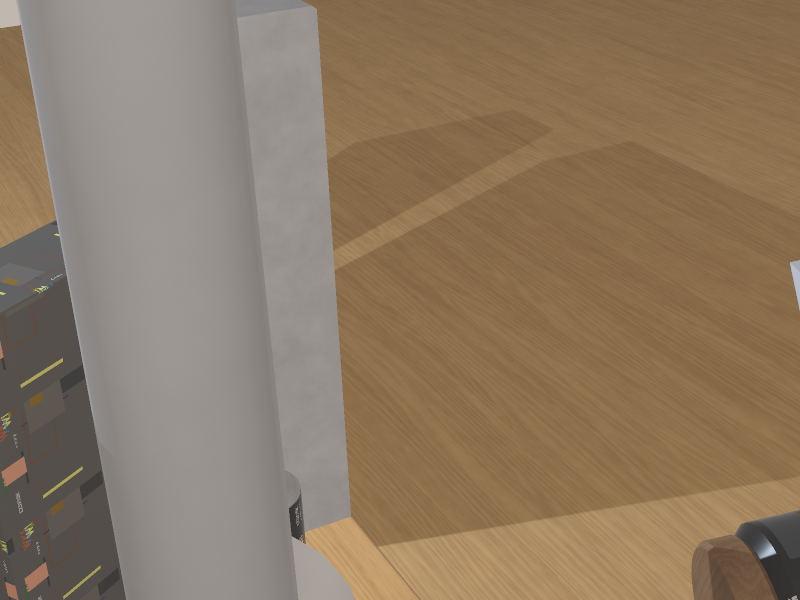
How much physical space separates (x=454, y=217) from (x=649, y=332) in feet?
2.334

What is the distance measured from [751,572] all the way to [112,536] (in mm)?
370

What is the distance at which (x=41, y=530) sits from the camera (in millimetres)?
640

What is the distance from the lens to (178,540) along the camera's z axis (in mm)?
545

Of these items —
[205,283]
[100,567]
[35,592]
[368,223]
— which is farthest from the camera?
[368,223]

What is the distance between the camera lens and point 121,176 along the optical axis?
47.0 cm

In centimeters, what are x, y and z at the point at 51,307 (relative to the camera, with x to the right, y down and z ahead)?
(-17.1, 0.4, 61.5)

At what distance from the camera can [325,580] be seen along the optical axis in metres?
0.645

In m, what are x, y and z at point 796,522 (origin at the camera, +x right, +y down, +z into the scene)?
(0.150, 0.084, 0.476)

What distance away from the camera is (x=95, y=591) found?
2.257ft

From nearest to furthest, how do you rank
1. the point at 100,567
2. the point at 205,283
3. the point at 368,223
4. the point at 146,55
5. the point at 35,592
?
1. the point at 146,55
2. the point at 205,283
3. the point at 35,592
4. the point at 100,567
5. the point at 368,223

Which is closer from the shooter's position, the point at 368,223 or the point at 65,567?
the point at 65,567

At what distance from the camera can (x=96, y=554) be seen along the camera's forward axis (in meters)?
0.682

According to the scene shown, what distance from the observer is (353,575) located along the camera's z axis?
2.881 ft

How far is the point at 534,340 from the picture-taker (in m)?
2.471

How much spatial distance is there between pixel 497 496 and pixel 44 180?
6.107ft

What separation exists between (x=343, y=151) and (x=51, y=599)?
2.880 meters

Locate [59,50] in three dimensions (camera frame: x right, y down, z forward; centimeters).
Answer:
(-12.3, -9.0, 45.3)

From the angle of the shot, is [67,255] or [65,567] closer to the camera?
[67,255]

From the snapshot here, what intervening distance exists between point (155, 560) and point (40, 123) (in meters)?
0.198

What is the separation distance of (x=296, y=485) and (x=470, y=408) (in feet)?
4.985

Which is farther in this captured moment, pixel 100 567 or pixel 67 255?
pixel 100 567

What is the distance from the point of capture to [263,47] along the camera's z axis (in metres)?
1.552
